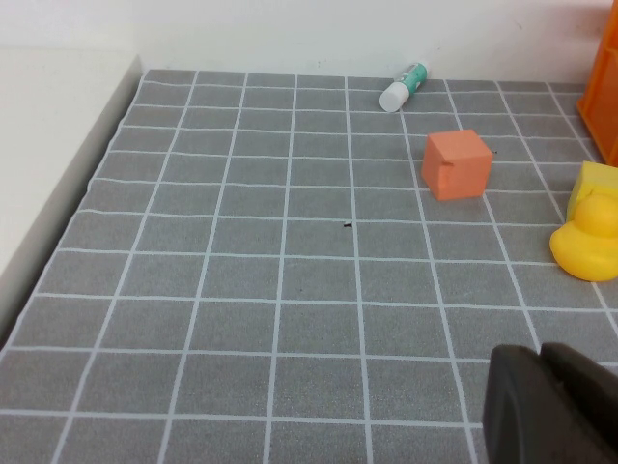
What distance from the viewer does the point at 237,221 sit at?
16.80 inches

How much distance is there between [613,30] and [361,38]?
0.747ft

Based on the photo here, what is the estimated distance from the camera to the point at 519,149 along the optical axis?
0.509m

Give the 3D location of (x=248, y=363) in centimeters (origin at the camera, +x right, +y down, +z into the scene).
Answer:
(-3.2, 7.0, 32.8)

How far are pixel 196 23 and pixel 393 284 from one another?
1.207ft

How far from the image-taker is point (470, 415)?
1.002 ft

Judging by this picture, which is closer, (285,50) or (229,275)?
(229,275)

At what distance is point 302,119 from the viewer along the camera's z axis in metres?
0.546

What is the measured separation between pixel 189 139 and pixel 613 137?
35.6cm

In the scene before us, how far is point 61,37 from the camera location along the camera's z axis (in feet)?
2.011

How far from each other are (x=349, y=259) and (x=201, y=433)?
15.5cm

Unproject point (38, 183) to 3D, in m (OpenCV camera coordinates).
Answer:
(-0.199, -0.042, 0.439)

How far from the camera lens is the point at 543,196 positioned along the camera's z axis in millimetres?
455

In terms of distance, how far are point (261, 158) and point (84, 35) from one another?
265mm

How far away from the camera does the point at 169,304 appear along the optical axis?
0.362m

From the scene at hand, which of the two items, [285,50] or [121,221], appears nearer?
[121,221]

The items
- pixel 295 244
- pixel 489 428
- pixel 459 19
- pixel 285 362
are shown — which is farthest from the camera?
pixel 459 19

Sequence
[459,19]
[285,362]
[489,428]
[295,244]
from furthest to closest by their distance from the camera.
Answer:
[459,19] > [295,244] > [285,362] > [489,428]

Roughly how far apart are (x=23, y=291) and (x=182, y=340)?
0.122 m

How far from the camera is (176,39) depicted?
0.605 metres

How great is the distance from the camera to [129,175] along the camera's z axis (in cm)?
47.1

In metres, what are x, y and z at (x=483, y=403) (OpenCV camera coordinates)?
(0.094, 0.086, 0.310)
